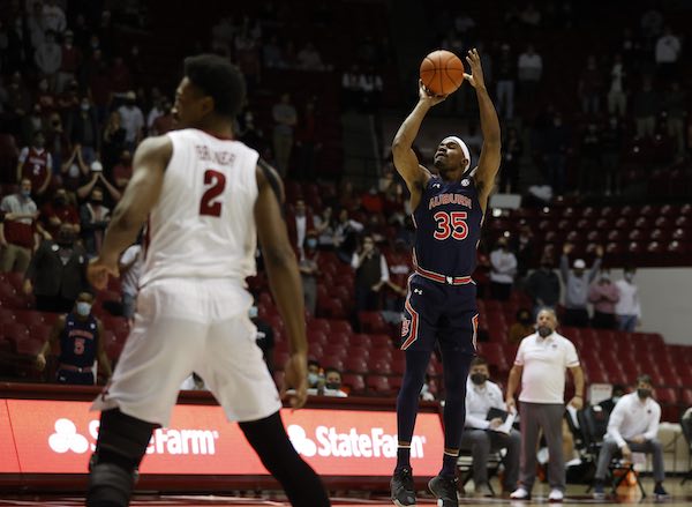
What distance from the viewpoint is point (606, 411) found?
17.6 m

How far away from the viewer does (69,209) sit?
56.1 ft

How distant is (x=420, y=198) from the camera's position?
8.54 m

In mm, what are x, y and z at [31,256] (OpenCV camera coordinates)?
(-4170, 46, 16953)

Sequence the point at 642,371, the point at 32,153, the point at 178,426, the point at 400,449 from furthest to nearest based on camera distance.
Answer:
the point at 642,371 → the point at 32,153 → the point at 178,426 → the point at 400,449

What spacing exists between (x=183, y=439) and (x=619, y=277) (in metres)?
15.3

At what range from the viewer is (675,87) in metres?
28.5

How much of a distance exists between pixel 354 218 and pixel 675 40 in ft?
37.6

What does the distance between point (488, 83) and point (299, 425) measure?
18.6m

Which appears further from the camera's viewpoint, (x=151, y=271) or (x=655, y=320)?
(x=655, y=320)

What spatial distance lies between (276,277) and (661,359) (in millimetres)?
18253

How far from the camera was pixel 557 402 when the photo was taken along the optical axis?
543 inches

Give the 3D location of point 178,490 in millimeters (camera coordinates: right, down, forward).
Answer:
(-1461, 2058, 11125)

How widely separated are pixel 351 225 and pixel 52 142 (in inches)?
200

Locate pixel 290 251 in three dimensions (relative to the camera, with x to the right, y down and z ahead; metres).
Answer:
(-0.23, -0.01, 5.18)

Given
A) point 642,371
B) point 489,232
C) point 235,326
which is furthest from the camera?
point 489,232

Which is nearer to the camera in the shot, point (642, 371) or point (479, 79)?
point (479, 79)

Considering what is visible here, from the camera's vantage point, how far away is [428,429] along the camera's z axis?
1277 centimetres

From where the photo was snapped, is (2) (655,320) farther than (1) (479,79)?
Yes

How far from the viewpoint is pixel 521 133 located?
2978cm

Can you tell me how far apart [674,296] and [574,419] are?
8.15m

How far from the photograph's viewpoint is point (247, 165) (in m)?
5.16

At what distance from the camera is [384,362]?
18344mm
